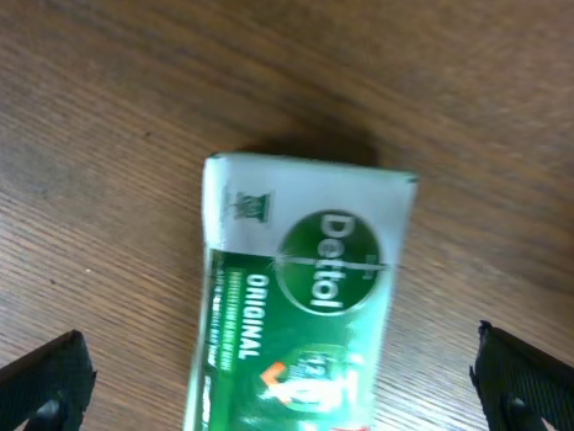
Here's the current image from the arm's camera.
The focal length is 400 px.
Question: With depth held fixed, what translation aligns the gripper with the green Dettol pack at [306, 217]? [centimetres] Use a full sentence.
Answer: The in-plane displacement between the gripper axis and the green Dettol pack at [306, 217] amounts to 0.6 centimeters right and 2.5 centimeters up.

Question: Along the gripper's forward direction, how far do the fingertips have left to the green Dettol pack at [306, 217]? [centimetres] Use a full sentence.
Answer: Ignoring sideways offset, the green Dettol pack at [306, 217] is ahead of the fingertips along the approach axis by 2.2 centimeters.

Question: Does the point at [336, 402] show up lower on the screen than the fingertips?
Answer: Yes.

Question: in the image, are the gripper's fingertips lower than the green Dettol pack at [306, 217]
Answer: Yes.

